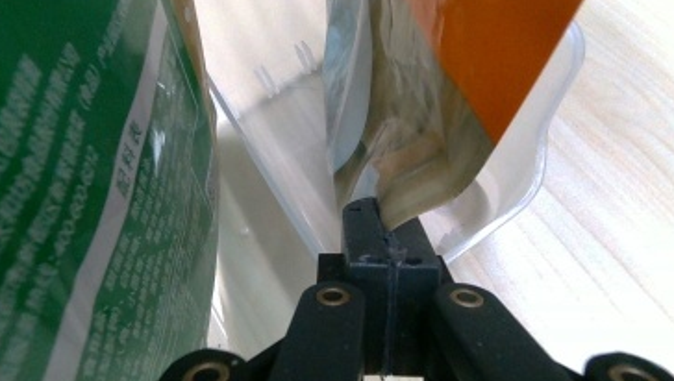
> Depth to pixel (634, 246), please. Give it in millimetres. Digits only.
168
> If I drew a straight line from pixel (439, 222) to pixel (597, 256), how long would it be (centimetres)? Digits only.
6.6
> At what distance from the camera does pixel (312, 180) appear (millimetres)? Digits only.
201
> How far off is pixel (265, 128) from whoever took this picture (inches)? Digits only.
8.5
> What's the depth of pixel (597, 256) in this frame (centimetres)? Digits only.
16.9
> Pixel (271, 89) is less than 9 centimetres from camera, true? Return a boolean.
False
